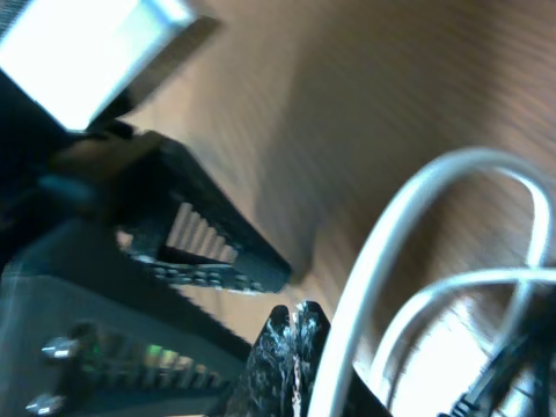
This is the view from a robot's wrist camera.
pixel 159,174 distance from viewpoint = 15.7 centimeters
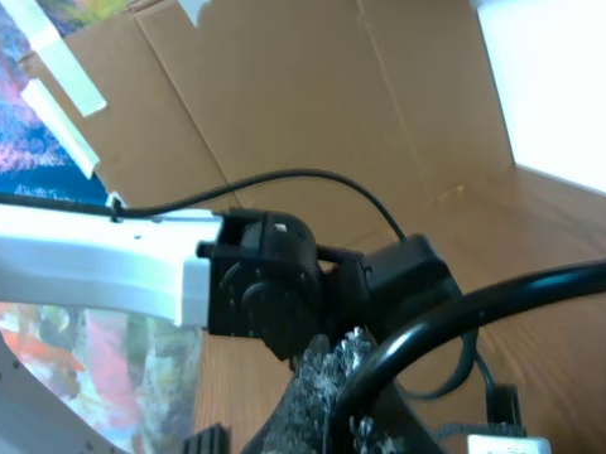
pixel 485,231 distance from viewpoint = 74.7 centimeters
